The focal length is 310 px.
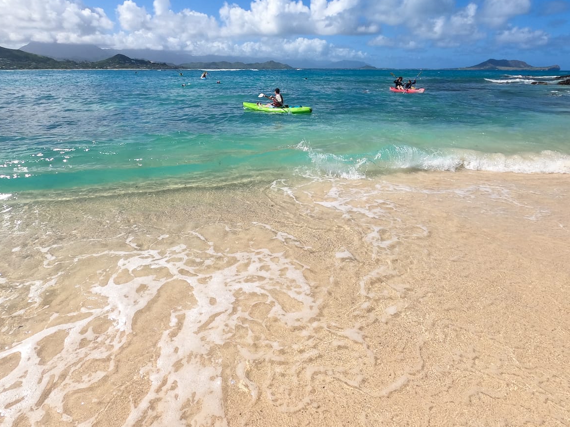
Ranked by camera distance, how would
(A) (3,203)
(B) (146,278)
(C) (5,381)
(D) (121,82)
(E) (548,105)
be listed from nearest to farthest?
(C) (5,381), (B) (146,278), (A) (3,203), (E) (548,105), (D) (121,82)

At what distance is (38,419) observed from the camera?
312 centimetres

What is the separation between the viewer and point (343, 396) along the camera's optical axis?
3289 mm

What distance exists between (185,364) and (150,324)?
91 cm

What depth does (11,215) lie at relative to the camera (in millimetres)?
7238

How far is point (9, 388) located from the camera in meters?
3.41

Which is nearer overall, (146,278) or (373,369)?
(373,369)

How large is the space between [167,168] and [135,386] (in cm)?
840

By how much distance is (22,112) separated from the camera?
20253 mm

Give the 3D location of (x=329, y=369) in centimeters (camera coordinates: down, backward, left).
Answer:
(182, -359, -52)

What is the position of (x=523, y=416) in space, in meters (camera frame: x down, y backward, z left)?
(2.02, -3.08, -2.37)

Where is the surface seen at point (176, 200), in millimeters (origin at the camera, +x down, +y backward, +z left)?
(-338, -8201, 2909)

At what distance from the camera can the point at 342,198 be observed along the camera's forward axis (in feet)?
27.3

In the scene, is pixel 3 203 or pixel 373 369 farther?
pixel 3 203

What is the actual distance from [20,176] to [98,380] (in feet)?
30.1

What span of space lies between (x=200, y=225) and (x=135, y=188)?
3.46 metres

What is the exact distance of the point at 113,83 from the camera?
48.7 meters

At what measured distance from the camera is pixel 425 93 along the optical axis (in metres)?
36.4

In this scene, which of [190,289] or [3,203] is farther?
[3,203]

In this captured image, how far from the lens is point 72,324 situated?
4.25m

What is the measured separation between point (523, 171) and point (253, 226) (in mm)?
9970

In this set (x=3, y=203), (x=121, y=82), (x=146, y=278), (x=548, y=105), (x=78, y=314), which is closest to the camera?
(x=78, y=314)

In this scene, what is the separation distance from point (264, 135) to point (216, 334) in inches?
489
